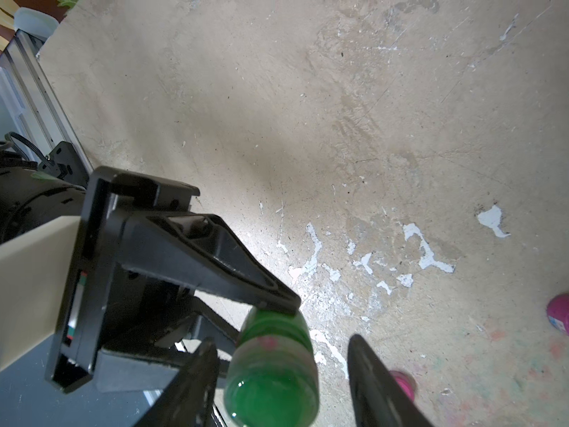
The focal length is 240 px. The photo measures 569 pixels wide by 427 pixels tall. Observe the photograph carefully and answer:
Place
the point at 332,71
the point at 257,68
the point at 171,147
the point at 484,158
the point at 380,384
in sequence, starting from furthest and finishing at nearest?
the point at 171,147 → the point at 257,68 → the point at 332,71 → the point at 484,158 → the point at 380,384

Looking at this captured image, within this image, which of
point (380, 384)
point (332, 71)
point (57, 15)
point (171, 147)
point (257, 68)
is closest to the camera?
point (380, 384)

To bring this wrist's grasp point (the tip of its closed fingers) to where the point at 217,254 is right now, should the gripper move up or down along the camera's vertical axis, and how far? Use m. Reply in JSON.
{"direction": "up", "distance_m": 0.027}

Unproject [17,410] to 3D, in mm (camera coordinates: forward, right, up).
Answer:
(393, -447, -308)

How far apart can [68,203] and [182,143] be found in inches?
8.01

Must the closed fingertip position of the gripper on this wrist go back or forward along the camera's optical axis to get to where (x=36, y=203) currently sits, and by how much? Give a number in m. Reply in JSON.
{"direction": "forward", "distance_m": 0.039}

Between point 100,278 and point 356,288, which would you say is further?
point 356,288

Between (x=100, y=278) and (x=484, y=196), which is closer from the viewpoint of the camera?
(x=100, y=278)

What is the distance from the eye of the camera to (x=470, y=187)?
0.244 metres

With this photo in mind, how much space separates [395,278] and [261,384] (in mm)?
221

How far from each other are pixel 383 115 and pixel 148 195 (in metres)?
0.244

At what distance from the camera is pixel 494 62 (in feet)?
0.783

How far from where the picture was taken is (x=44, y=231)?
0.093 m

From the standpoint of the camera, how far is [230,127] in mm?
304

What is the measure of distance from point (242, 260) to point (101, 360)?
0.241 feet

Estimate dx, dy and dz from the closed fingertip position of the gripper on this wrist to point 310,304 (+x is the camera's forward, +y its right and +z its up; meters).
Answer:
(0.186, 0.031, -0.048)

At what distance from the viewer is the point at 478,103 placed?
9.52 inches

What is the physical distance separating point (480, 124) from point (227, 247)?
0.270 meters

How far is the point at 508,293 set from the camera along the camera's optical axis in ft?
0.776

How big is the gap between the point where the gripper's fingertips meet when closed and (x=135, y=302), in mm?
78

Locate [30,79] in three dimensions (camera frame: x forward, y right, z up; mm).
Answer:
(386, -419, 206)

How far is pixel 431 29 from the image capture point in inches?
9.90

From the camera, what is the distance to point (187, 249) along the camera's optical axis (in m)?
0.102

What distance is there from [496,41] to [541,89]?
61 mm

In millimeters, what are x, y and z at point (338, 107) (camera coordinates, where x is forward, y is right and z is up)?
(273, 61, 113)

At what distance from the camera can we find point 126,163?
342 millimetres

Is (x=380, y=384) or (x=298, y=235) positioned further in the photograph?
(x=298, y=235)
